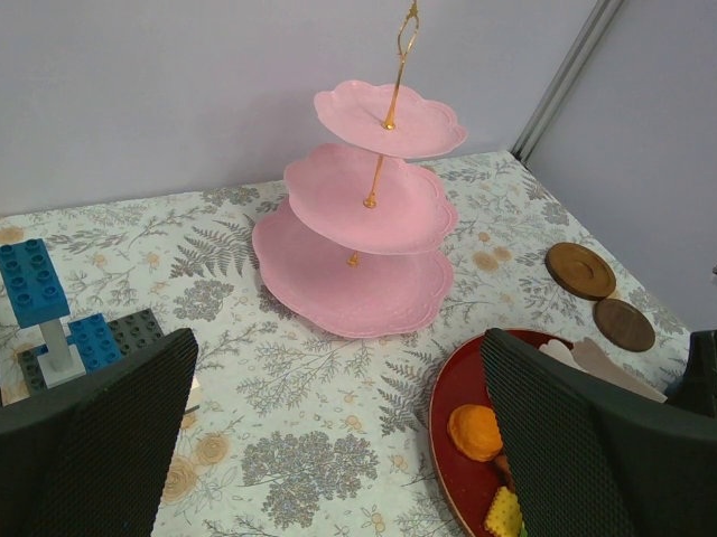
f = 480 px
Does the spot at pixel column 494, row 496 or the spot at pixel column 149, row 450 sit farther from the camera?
spot at pixel column 494, row 496
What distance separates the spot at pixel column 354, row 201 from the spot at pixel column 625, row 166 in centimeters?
53.2
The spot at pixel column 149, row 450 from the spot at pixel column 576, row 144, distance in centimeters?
93.6
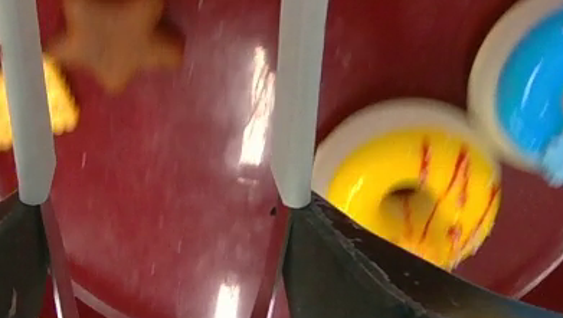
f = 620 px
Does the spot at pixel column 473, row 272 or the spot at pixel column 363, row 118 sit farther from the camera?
spot at pixel column 473, row 272
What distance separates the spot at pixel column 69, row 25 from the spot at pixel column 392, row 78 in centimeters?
12.5
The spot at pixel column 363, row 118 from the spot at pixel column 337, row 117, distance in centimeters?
1.5
